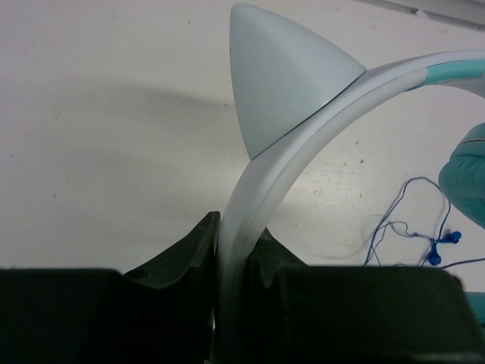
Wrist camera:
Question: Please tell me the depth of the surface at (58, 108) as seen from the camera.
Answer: Around 34.7 cm.

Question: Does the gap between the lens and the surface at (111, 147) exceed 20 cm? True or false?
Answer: true

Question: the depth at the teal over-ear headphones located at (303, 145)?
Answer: 8.6 cm from the camera.

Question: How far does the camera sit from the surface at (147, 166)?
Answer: I'd say 36.7 cm.

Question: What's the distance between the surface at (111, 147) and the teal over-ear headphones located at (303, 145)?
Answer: Just about 32.9 cm.

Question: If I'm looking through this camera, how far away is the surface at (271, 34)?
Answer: 9.5 cm or so.

